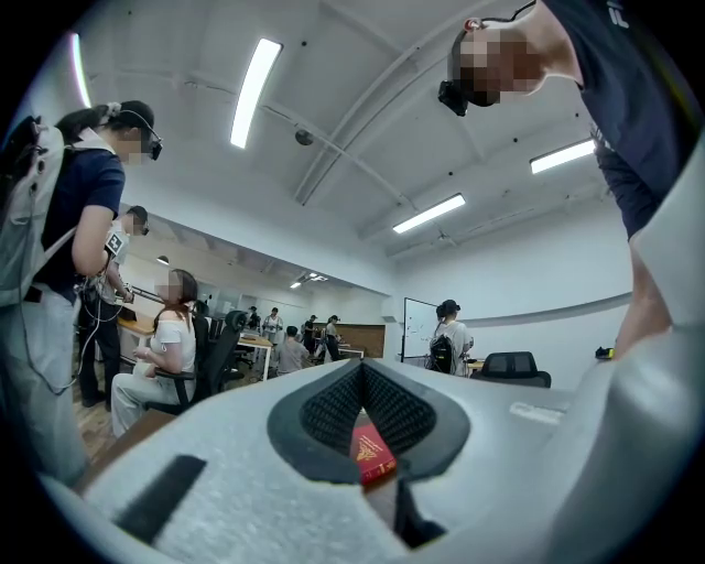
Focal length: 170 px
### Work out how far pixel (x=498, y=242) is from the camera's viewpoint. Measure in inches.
Approx. 96.7 in.

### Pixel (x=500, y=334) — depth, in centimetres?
Approx. 215.9 cm.

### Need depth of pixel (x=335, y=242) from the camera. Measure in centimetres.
Approx. 337.1 cm.

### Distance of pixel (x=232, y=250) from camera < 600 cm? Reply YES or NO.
YES.

